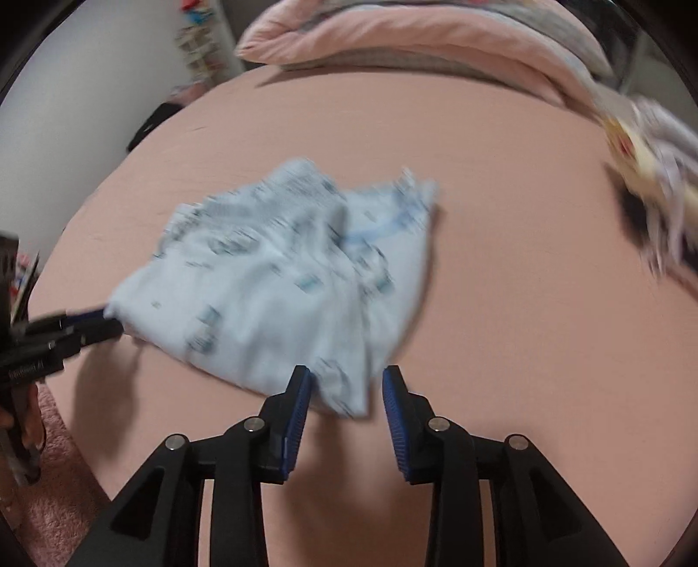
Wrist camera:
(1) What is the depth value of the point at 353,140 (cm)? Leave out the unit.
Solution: 31.4
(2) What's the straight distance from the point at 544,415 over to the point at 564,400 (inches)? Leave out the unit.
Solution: 0.7
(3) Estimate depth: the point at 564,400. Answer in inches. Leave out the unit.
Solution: 4.8
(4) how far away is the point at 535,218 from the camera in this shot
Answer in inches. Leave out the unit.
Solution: 7.6
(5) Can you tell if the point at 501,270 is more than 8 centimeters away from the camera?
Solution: Yep
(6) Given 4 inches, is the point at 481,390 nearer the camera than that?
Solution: Nope
